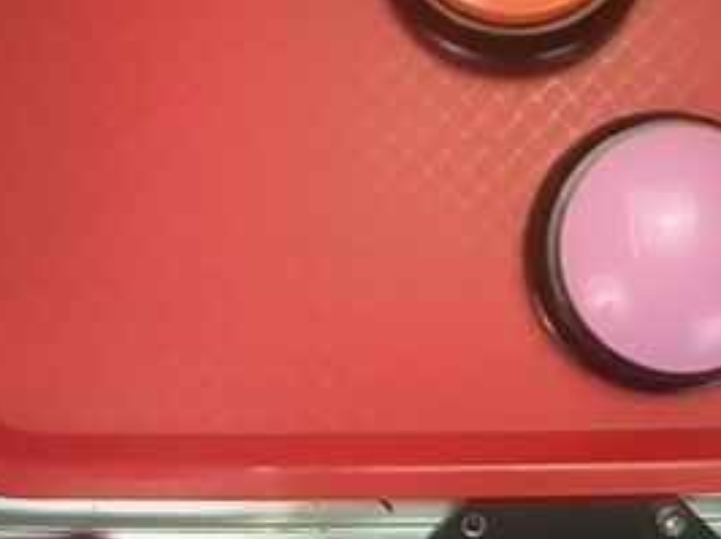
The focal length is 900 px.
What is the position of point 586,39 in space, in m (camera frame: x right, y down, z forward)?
(0.070, -0.073, 0.276)

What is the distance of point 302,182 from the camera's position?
0.300m

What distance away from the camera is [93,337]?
30.8 cm

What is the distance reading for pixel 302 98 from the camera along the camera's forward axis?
11.87 inches

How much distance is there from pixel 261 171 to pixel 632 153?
0.121 metres

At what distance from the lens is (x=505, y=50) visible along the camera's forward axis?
27.8 centimetres

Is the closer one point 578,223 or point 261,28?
point 578,223

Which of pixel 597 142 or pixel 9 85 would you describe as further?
pixel 9 85

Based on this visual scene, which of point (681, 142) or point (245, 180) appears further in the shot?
point (245, 180)

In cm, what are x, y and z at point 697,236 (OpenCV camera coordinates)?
(9.6, -0.9, 24.8)

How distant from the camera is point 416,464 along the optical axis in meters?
0.279

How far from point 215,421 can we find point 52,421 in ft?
0.179

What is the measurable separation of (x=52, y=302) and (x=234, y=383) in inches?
2.63

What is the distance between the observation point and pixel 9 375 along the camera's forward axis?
1.024 feet

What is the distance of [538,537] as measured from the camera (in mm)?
274

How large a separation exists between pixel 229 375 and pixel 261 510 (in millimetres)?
45

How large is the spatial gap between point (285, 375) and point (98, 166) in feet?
0.306

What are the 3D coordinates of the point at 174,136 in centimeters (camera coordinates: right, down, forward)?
(-6.2, -4.4, 30.7)

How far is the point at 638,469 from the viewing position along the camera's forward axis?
26.7 centimetres

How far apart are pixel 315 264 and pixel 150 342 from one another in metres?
0.060

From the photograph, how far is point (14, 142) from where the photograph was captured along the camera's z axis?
316 mm
